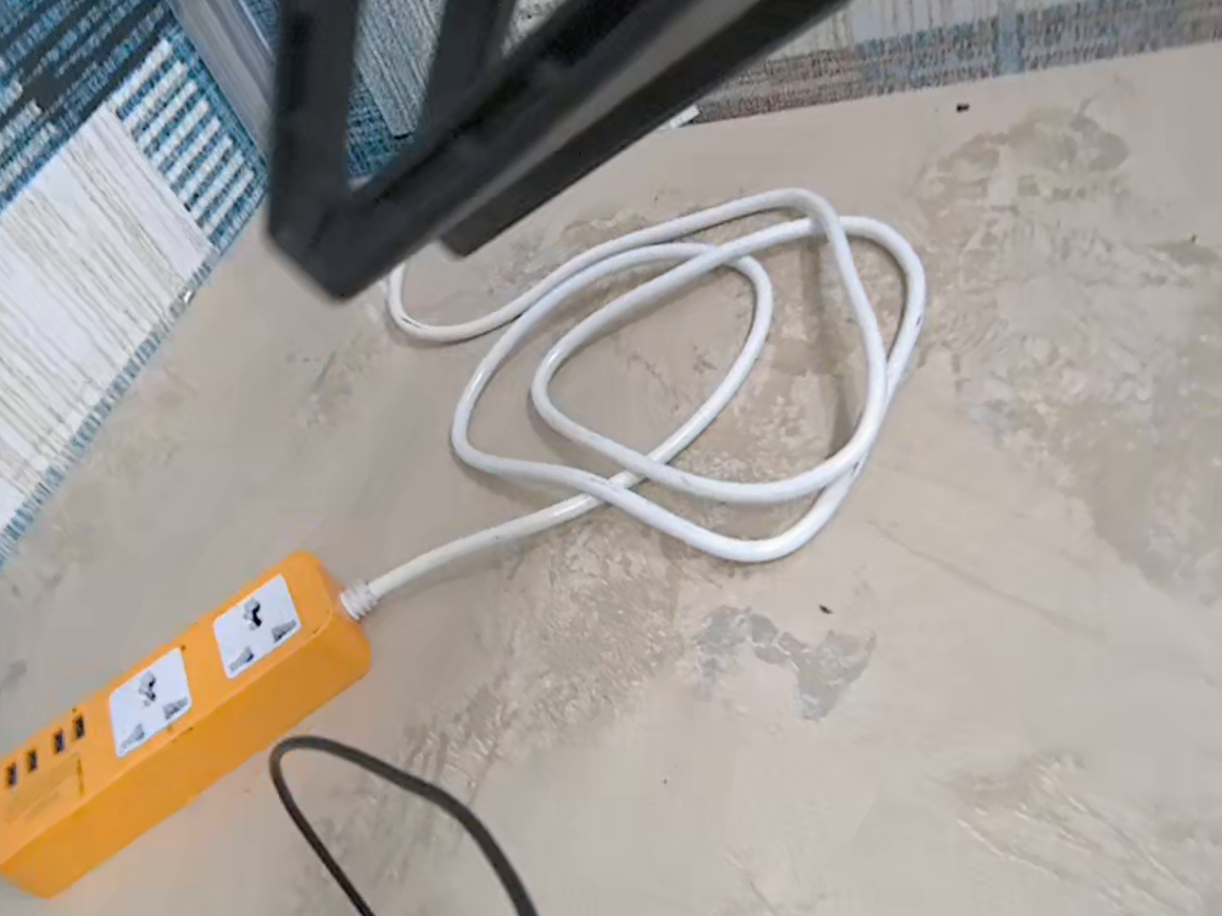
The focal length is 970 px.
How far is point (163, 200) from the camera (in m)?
0.649
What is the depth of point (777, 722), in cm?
30.8
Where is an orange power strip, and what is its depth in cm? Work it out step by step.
Pixel: (260, 665)
Edges: (125, 675), (205, 788)
Apparent size = sqrt((205 - 125)^2 + (788 - 675)^2) = 138 px
True size: about 5.4 cm
Distance = focal length * true size / apparent size = 970 * 5.4 / 138 = 38.0 cm
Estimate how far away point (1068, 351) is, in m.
0.353
